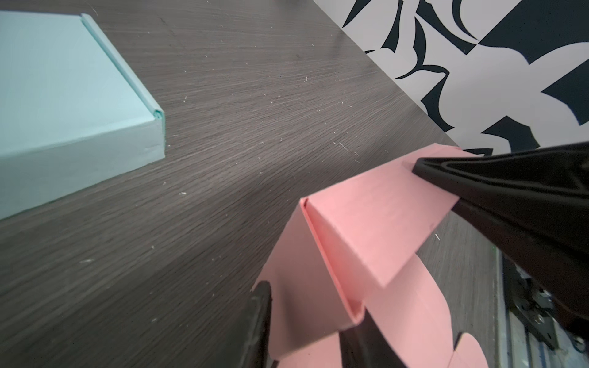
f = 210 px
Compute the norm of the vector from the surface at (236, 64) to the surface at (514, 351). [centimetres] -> About 46.1 centimetres apart.
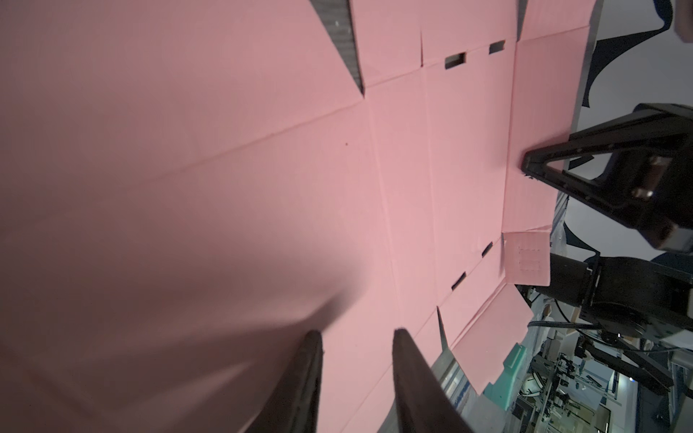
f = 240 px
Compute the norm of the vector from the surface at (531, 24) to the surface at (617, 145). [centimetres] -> About 9.2 centimetres apart.
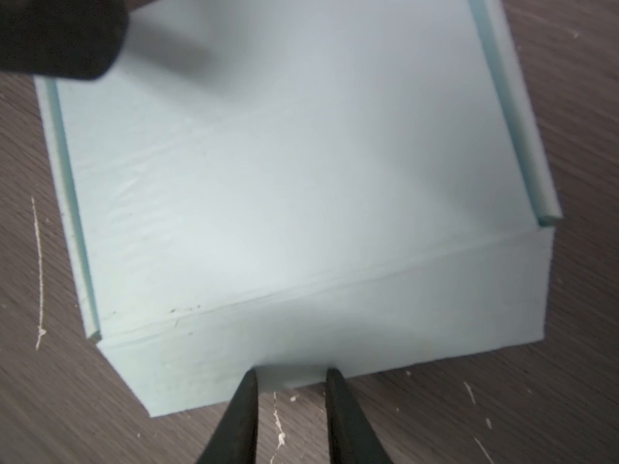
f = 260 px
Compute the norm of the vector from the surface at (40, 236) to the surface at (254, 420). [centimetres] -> About 15.4 centimetres apart.
